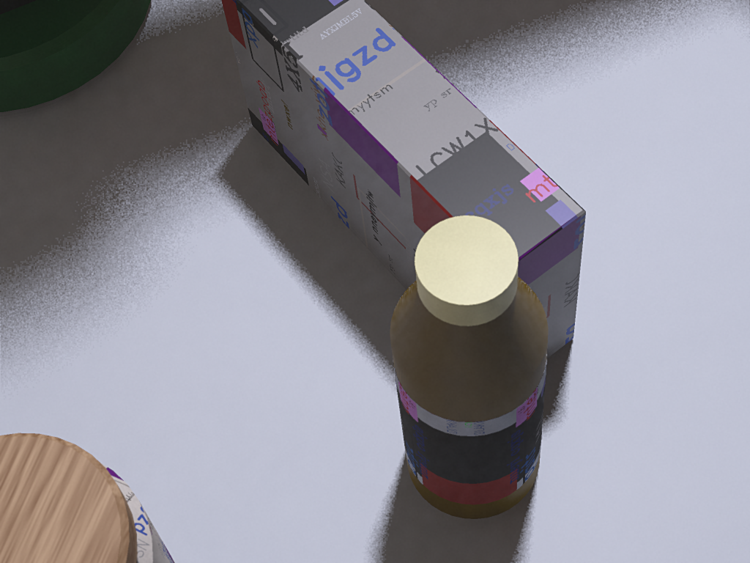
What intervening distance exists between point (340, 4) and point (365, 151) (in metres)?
0.058

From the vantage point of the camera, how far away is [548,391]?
568 mm

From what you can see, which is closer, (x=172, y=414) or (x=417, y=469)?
(x=417, y=469)

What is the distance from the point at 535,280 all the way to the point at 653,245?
4.12 inches

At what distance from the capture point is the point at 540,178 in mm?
503

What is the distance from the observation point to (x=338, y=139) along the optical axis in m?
0.550

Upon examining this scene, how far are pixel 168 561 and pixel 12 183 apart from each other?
0.768ft

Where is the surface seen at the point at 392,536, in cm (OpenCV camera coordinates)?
(0.6, 9.4, 54.4)

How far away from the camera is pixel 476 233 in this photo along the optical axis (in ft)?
1.423

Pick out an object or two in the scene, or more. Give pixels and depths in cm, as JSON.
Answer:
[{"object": "bottle", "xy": [470, 370], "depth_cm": 44.8}]

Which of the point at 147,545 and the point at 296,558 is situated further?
the point at 296,558

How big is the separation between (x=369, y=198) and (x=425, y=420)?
113mm

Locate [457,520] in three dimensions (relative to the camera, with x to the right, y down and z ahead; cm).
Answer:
(3.0, 8.8, 54.5)

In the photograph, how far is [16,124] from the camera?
25.55 inches

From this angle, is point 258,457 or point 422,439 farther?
point 258,457

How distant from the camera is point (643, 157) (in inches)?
24.30

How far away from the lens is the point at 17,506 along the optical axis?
42.2 cm

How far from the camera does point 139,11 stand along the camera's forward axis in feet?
2.167
